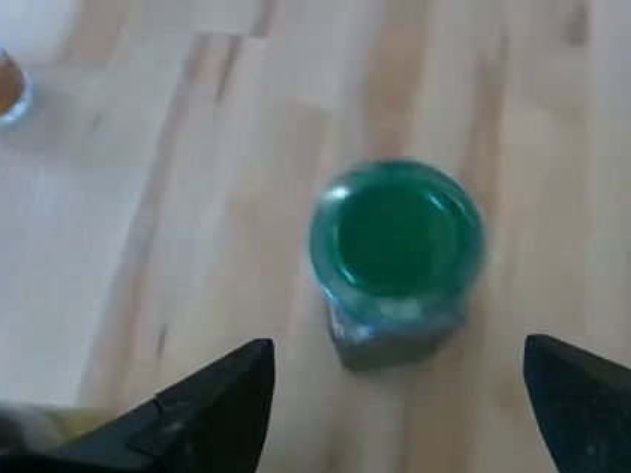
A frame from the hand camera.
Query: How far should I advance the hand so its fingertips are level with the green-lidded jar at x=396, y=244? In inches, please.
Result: 0.8 inches
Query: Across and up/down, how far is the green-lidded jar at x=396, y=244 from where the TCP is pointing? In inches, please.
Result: 0.1 inches to the right, then 0.8 inches up
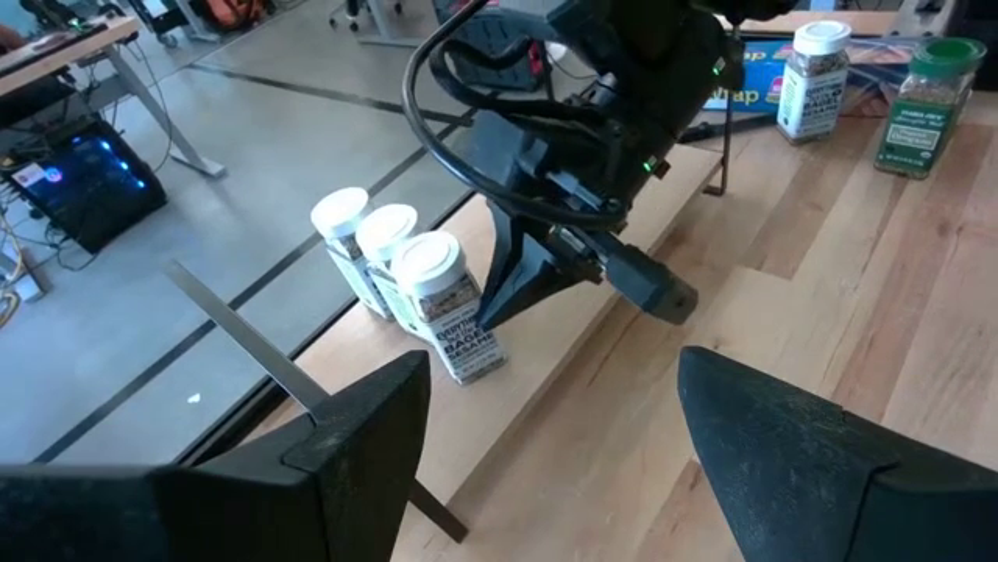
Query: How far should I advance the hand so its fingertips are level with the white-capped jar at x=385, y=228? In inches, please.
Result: 9.2 inches
